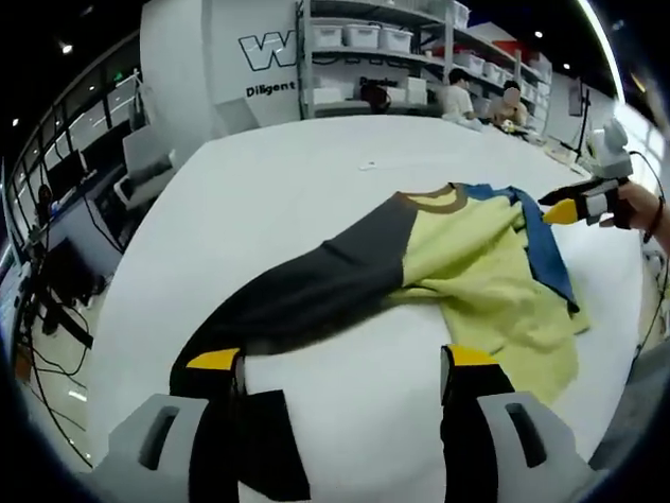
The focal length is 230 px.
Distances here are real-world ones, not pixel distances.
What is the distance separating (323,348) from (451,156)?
1.747ft

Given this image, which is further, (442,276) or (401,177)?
(401,177)

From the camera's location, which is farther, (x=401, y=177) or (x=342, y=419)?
(x=401, y=177)

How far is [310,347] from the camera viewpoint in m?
0.17

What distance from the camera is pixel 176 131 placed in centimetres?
153.4

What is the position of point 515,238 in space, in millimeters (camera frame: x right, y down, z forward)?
(222, -16, 211)

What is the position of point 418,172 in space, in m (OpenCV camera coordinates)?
(0.159, -0.151, 0.392)

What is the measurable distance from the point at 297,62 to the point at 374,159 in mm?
2304

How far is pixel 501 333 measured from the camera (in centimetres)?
14.7

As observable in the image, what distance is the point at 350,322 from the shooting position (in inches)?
7.09

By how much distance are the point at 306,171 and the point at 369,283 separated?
0.30 m

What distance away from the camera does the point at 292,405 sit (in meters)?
0.13

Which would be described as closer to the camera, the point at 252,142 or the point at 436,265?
the point at 436,265

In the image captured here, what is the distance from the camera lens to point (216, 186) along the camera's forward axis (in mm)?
396

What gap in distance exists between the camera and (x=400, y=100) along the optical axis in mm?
1877

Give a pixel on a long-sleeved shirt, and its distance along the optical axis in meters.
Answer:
(474, 250), 0.201 meters

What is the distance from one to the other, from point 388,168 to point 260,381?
0.40 meters

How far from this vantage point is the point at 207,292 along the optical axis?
0.21 metres

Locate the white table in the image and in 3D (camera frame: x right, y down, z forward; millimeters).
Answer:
[272,197], at (-97, -84, 337)
